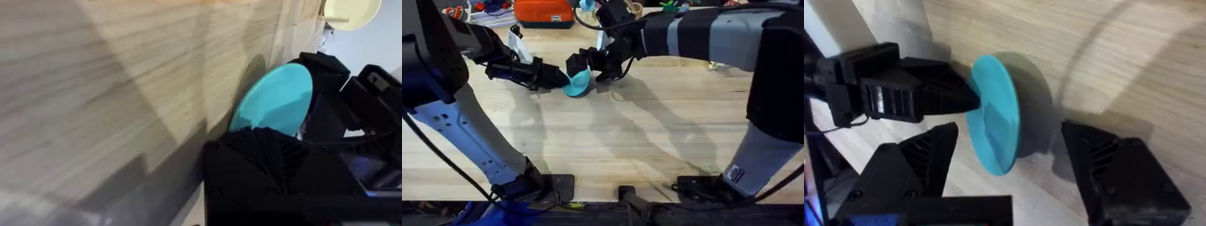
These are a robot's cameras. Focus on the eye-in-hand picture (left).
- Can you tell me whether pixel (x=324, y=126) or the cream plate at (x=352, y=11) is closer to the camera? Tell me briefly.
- The cream plate at (x=352, y=11) is in front.
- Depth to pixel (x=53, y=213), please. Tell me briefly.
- 6.7 centimetres from the camera.
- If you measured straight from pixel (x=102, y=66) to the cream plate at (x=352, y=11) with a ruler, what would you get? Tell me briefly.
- Close to 66.3 centimetres.
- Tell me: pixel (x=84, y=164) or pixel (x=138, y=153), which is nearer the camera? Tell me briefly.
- Pixel (x=84, y=164) is nearer.
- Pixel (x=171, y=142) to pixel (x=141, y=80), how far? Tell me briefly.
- About 4.3 centimetres.
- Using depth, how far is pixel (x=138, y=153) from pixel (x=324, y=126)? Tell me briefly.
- Straight line: 254.0 centimetres.
